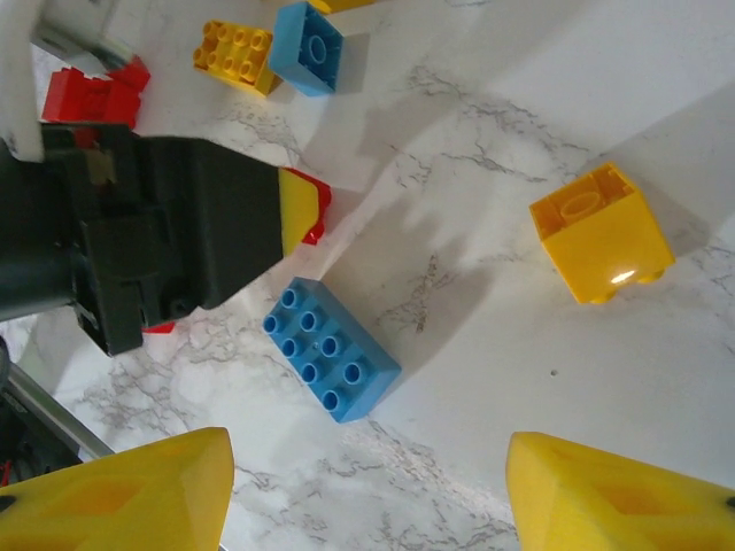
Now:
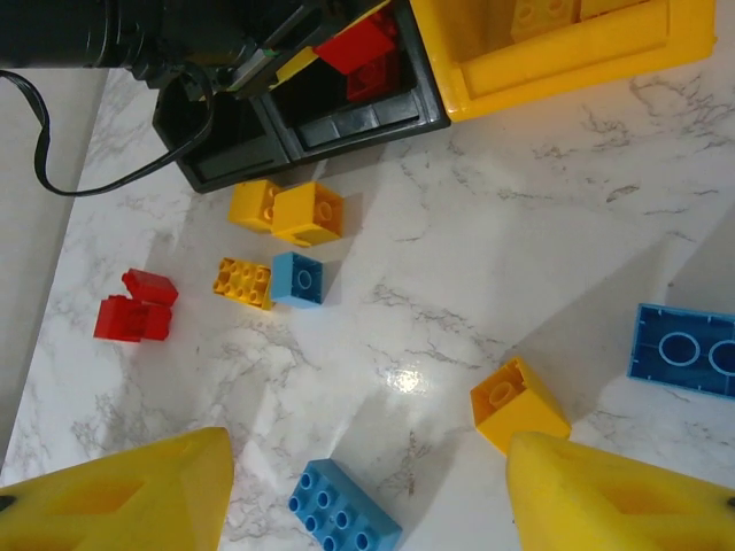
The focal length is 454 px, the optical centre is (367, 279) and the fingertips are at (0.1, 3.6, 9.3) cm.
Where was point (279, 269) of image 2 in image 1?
[285, 25]
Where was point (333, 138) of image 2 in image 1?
out of view
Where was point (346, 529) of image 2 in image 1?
[333, 358]
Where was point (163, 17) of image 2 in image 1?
out of view
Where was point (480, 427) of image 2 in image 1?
[546, 243]
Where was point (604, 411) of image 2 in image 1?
[721, 248]
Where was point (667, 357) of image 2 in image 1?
out of view
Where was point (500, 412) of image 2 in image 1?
[576, 226]
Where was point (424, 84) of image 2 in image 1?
out of view
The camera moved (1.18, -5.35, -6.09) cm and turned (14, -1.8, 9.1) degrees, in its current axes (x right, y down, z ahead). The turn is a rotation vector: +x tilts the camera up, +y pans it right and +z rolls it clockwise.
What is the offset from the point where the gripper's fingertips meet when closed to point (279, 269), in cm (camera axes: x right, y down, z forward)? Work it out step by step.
Match in image 1: (285, 25)
Lens distortion: small
Corrected for the turn = (285, 25) rotated by (-14, 1.8, -9.1) degrees = (280, 169)
Shift in y = 169 - 269 = -100 px
Pixels from centre = 169 - 279 = -110 px
Depth = (focal length * move down - pixels from centre * move ahead) / shift = (454 * (-5.35) - (-110) * (-6.09)) / (-100) = (-2428.9 - 669.9) / (-100) = -3098.8 / (-100) = 31.0 cm
Right of the camera = (x - centre x) * depth / focal length = (279 - 367) * 31.0 / 454 = -6.0 cm
Down from the camera = (y - centre y) * depth / focal length = (269 - 279) * 31.0 / 454 = -0.7 cm
From the fingertips = (right, down, depth) - fingertips = (-6.0, -0.7, 31.0) - (0.1, 3.6, 9.3) = (-6.1, -4.3, 21.7) cm
If I closed now, would that point be between the fingertips? no
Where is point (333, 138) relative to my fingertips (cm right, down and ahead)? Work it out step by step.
Match in image 1: out of view, so can't triangulate
Depth ≈ 29.8 cm
Right of the camera = (x - centre x) * depth / focal length = (333 - 367) * 29.8 / 454 = -2.2 cm
Down from the camera = (y - centre y) * depth / focal length = (138 - 279) * 29.8 / 454 = -9.3 cm
From the fingertips = (right, down, depth) - fingertips = (-2.2, -9.3, 29.8) - (0.1, 3.6, 9.3) = (-2.3, -12.9, 20.5) cm
If I closed now, would that point be between the fingertips? no
